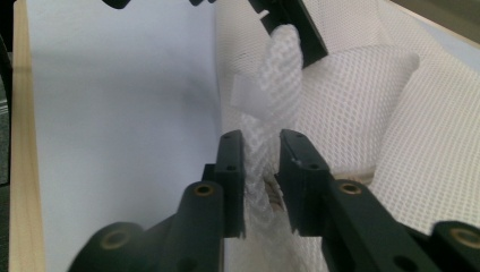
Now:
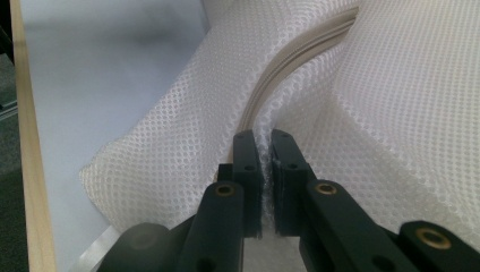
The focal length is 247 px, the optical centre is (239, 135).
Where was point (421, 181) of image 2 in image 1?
hidden
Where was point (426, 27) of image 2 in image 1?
[402, 100]
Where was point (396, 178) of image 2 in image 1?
hidden
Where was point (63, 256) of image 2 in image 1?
out of view
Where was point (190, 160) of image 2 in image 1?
hidden
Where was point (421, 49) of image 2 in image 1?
[399, 118]
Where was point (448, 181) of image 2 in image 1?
hidden
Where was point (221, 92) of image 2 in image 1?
hidden
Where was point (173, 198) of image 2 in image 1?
hidden
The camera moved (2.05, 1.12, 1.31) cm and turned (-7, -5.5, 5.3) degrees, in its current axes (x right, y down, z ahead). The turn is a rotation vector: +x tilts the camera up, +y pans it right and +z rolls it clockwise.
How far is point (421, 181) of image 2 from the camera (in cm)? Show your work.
Same point in image 1: hidden, so can't triangulate
Depth by eye ≈ 11.6 cm
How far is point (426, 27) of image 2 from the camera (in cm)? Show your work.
Same point in image 1: (402, 100)
Lens distortion: small
With the camera's turn undone = (402, 100) rotated by (7, 5.5, -5.3) degrees = (438, 47)
Parallax in y = 47 - 27 = 20 px
Pixels from centre = 47 - 135 = -88 px
Depth = (focal length · move down - pixels from centre · move ahead) / parallax = (247 · 1.12 - (-88) · 1.31) / 20 = (276.64 - (-115.28)) / 20 = 391.92 / 20 = 19.6 cm
